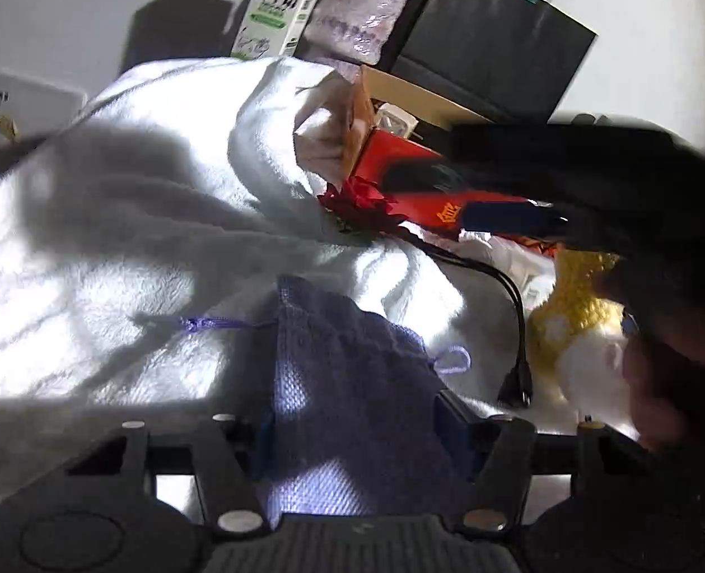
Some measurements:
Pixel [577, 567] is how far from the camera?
4.3 centimeters
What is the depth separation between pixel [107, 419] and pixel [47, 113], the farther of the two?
57.0 centimeters
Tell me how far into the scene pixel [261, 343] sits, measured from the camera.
16.3 centimeters
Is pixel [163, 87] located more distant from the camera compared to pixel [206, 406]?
yes
